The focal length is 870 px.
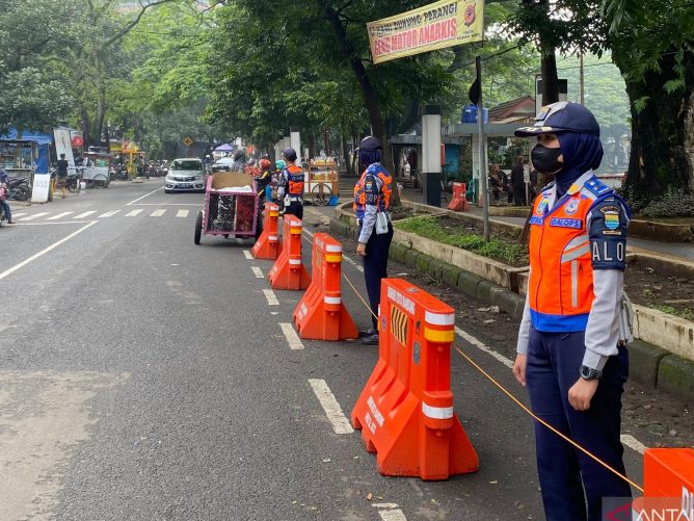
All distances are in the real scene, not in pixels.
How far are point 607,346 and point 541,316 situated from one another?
1.16 feet

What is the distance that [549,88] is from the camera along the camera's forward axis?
12609 millimetres

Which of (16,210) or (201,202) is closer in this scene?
(16,210)

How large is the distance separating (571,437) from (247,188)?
581 inches

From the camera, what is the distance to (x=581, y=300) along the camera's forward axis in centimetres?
342

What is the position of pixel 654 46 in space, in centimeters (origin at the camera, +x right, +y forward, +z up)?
(352, 993, 245)

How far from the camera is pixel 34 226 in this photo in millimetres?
22391

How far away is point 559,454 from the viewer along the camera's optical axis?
3.59 metres

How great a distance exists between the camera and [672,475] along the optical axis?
246 centimetres

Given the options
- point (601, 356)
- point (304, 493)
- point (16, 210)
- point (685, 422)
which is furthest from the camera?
point (16, 210)

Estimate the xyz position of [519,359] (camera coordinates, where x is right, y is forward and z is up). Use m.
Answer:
(0.77, 3.84, -0.44)

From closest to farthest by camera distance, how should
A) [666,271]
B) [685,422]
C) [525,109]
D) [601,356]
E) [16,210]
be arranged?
[601,356] < [685,422] < [666,271] < [16,210] < [525,109]

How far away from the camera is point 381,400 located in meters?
5.46

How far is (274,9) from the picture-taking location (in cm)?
1922

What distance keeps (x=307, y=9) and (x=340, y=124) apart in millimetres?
7905

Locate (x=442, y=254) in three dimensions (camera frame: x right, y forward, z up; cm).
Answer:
(152, 1384, 10)

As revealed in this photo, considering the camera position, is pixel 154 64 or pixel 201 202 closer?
pixel 201 202

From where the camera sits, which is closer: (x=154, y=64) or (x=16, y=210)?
(x=16, y=210)

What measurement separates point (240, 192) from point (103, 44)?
39403 millimetres

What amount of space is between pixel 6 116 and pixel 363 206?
34.1 meters

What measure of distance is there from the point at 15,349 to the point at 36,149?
128 feet

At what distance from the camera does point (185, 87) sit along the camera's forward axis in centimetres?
4484

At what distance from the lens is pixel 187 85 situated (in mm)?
44656
